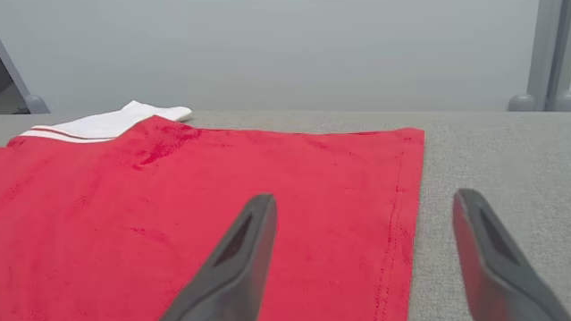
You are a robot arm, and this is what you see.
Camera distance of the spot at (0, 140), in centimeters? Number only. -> 51.7
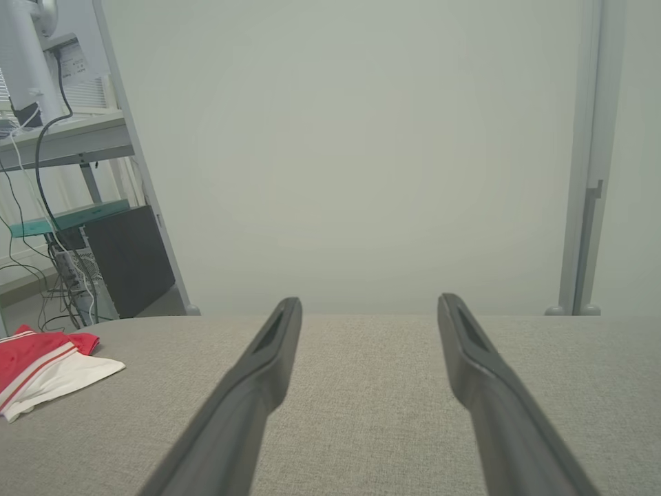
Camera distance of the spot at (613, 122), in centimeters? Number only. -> 55.5
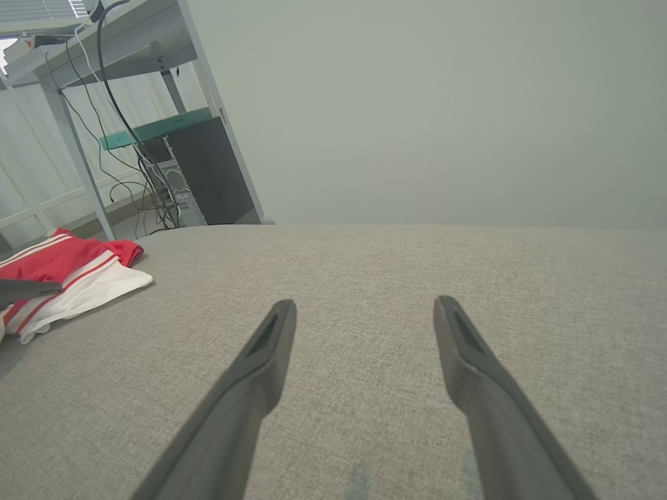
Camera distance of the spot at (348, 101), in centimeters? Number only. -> 64.0
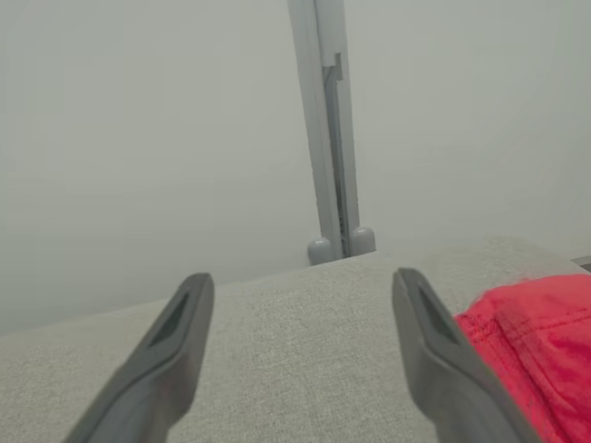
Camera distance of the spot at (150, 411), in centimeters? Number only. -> 7.0
